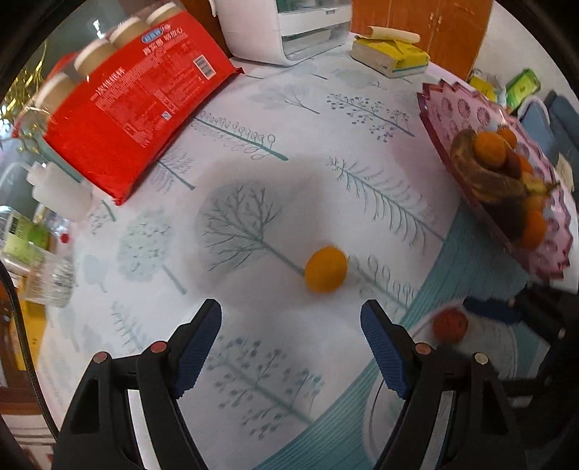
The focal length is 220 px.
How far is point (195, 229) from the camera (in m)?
0.207
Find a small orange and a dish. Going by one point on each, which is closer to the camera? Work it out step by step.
Small orange: pixel (325, 269), depth ~ 15.7 cm
Dish: pixel (452, 108), depth ~ 19.1 cm
Depths: 15.7 < 19.1
Answer: small orange
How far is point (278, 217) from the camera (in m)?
0.202
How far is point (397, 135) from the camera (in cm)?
22.8
